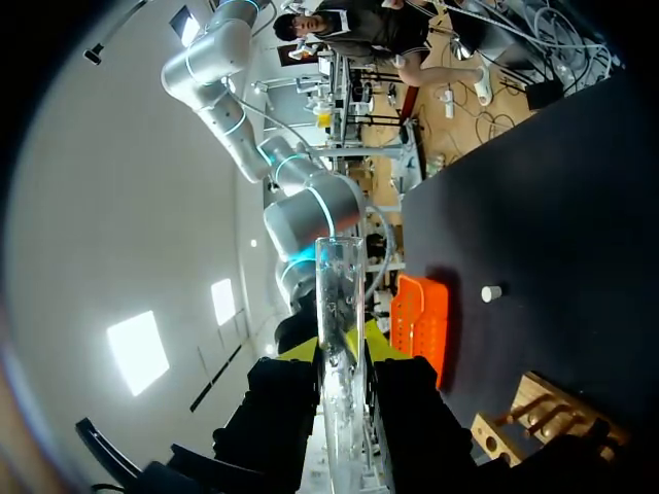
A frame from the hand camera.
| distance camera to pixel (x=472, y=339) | 0.3 metres |
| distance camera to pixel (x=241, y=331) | 3.4 metres |
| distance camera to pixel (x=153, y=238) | 1.5 metres |
